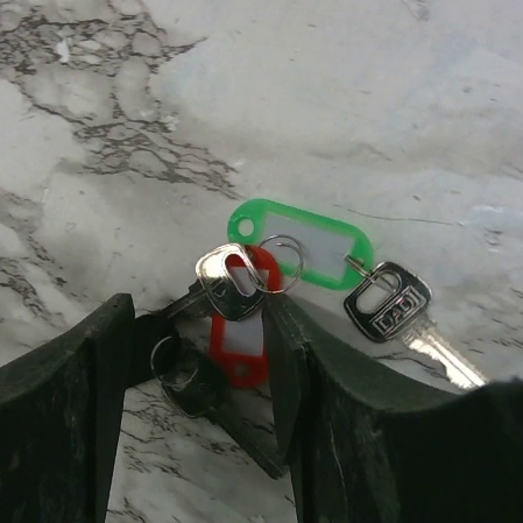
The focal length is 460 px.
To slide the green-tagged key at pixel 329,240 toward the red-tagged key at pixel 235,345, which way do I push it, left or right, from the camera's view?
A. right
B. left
B. left
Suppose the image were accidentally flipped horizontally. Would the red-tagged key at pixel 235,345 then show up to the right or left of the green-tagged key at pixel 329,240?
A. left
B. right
B. right
